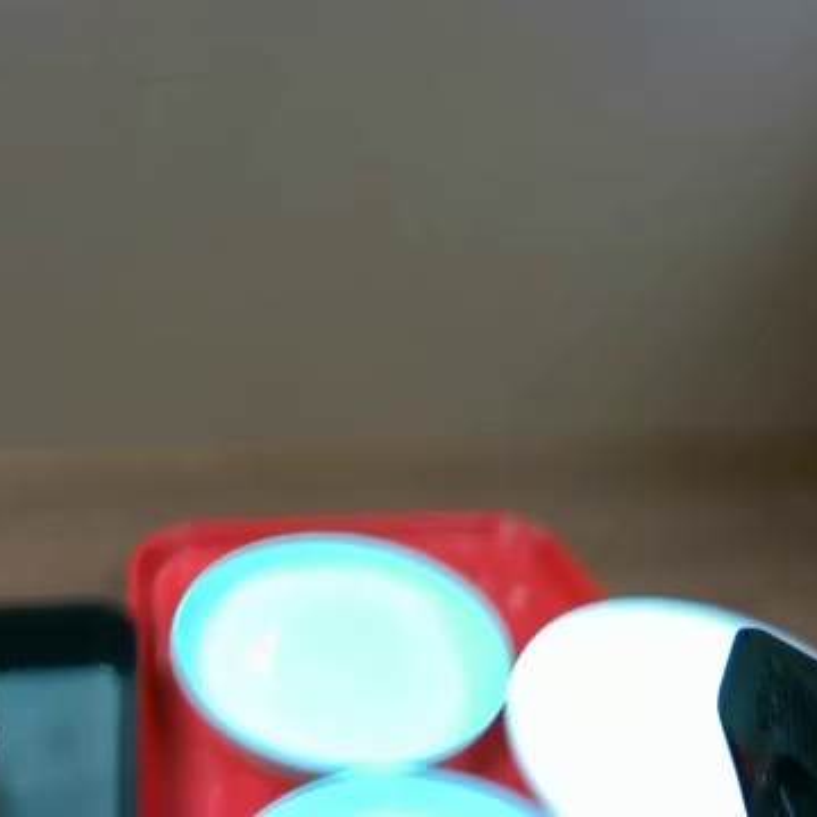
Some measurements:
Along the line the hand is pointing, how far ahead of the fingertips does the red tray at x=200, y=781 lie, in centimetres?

15.2

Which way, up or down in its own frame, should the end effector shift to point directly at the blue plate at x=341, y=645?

down

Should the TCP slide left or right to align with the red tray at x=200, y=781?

left

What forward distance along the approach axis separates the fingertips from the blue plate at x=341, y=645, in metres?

0.251

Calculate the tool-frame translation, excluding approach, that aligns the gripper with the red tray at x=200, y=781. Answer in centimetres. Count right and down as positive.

[-6.9, 22.3]

